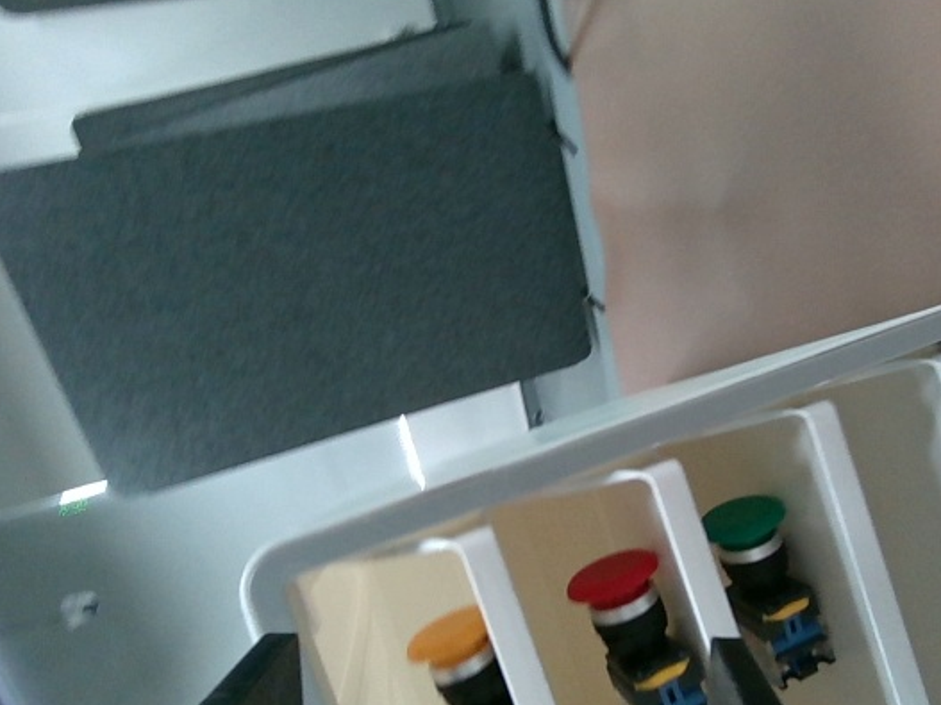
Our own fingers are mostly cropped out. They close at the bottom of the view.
| fingertip-nearest of the red-capped button at column 622, row 629, the green-capped button at column 750, row 559 | red-capped button |
